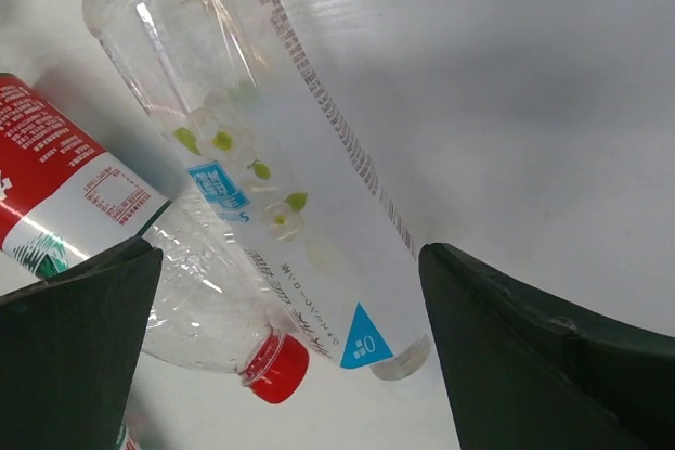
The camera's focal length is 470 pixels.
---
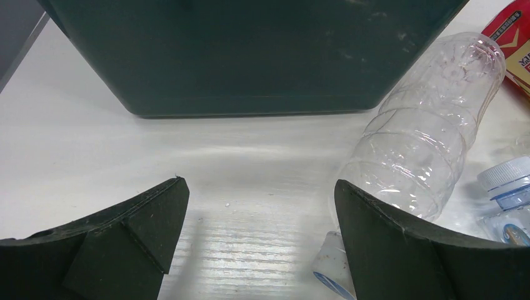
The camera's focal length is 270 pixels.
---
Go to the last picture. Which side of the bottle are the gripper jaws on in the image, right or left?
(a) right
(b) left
b
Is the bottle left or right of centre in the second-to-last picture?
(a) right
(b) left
b
